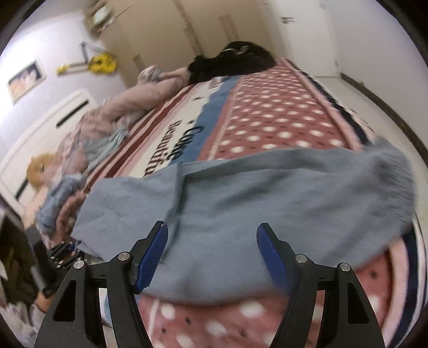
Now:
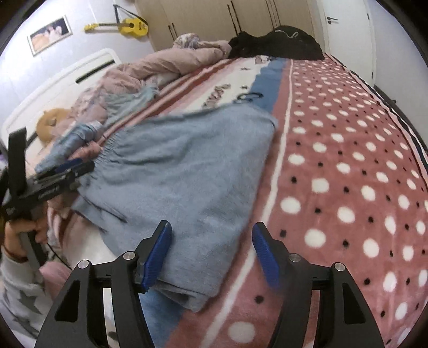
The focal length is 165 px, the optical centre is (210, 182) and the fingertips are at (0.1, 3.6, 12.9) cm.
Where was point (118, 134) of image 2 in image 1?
[98, 182]
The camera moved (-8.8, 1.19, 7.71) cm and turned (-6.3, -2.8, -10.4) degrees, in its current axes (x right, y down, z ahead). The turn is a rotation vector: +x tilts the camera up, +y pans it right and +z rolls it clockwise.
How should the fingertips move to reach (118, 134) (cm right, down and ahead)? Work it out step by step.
Same point in image 1: (98, 182)
Lens distortion: too large to triangulate
Depth by eye ≈ 25.4 cm
Right of the camera ≈ -16.4 cm
Down from the camera ≈ -8.6 cm
Offset = (right, down, depth) − fingertips = (-16.4, -8.6, 25.4) − (0.1, 3.6, 12.9) = (-16.5, -12.2, 12.5) cm
Is that point where the fingertips would close? no
